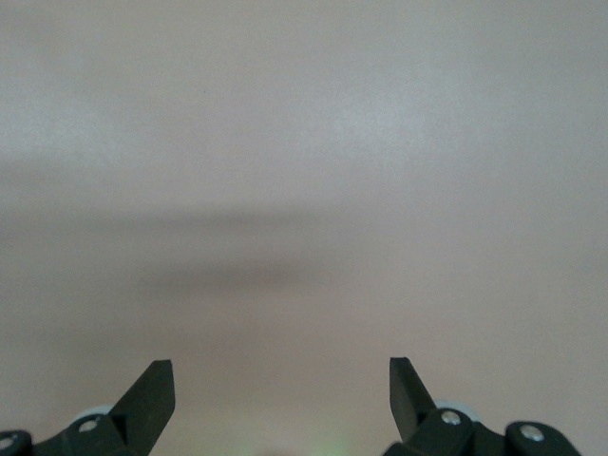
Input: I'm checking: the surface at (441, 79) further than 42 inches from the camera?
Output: no
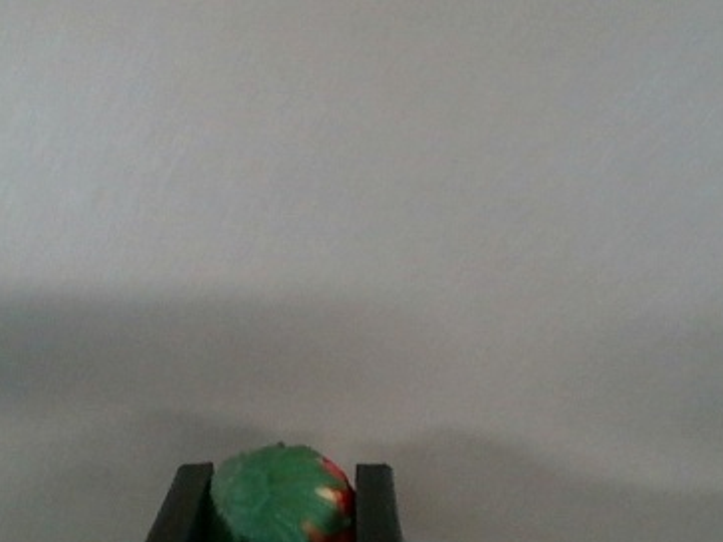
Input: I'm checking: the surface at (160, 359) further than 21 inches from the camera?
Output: no
